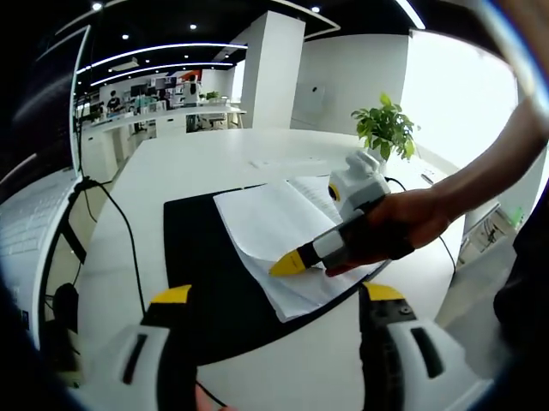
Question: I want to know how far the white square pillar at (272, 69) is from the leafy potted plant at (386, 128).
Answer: 240 cm

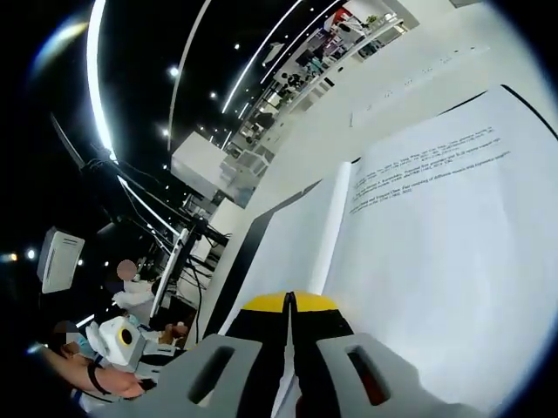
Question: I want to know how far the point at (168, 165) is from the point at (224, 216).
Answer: 357 cm

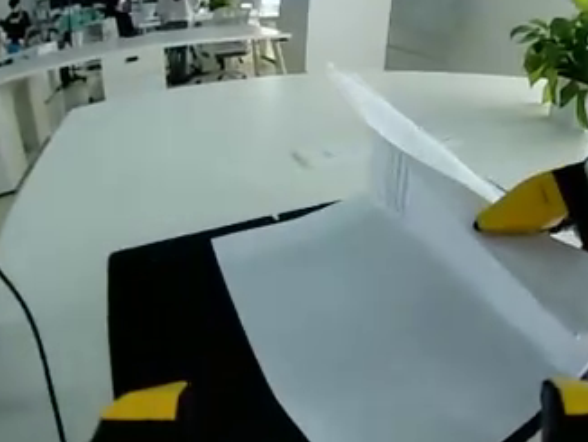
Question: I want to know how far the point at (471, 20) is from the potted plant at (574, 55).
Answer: 248 cm

